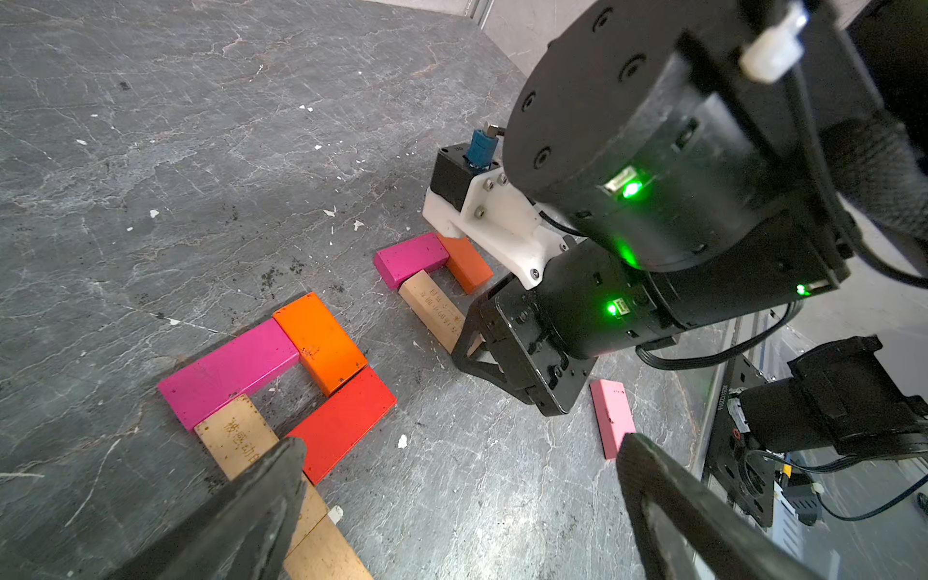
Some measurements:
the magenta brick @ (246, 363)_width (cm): 2.7
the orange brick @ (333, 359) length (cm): 5.8
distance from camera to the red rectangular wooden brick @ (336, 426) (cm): 18.2
